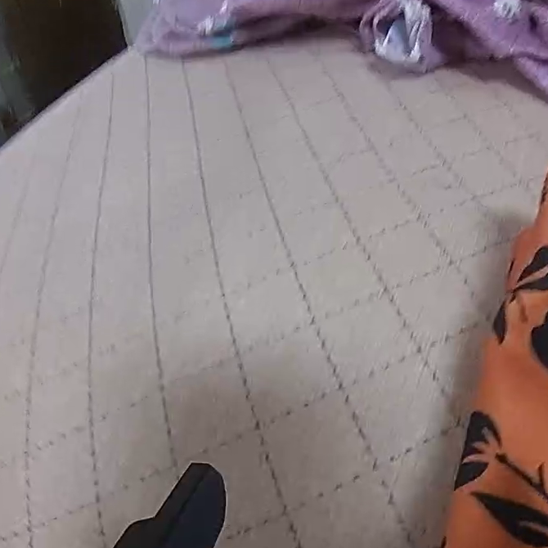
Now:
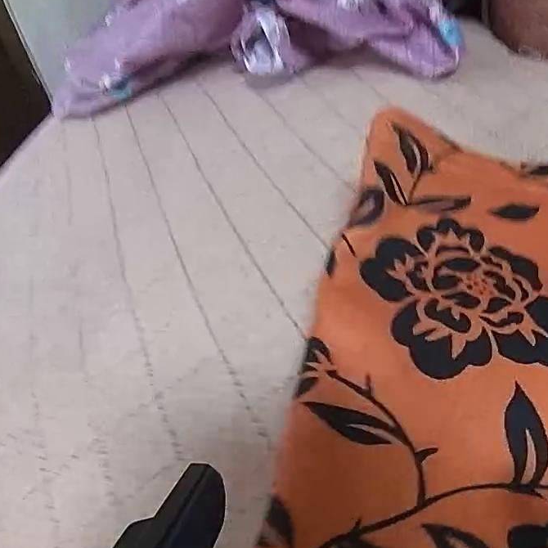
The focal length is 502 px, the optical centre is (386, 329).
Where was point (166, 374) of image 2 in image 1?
[269, 397]
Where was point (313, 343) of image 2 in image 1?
[479, 419]
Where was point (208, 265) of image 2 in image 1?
[326, 272]
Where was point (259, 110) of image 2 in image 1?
[385, 102]
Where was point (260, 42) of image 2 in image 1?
[395, 26]
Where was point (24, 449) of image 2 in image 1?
[69, 446]
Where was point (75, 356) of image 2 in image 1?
[147, 344]
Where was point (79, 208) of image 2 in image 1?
[162, 160]
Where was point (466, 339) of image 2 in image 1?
out of view
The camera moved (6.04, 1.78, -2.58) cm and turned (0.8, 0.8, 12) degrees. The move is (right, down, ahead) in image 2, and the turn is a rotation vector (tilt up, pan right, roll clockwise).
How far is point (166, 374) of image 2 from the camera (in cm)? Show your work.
In image 1: (269, 397)
Lens distortion: too large to triangulate
Depth ≈ 21.7 cm
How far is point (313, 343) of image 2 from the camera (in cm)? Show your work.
In image 1: (479, 419)
Lens distortion: small
Without the rotation = (479, 419) rotated by (-0.8, -0.8, -12) degrees = (489, 405)
Disparity in x = 489 - 313 = 176 px
Pixels from centre = 489 - 386 = 103 px
Depth = (focal length · move right - pixels from centre · move ahead) / disparity = (502 · 6.04 - 103 · (-2.58)) / 176 = (3032.08 - (-265.74)) / 176 = 3297.82 / 176 = 18.7 cm
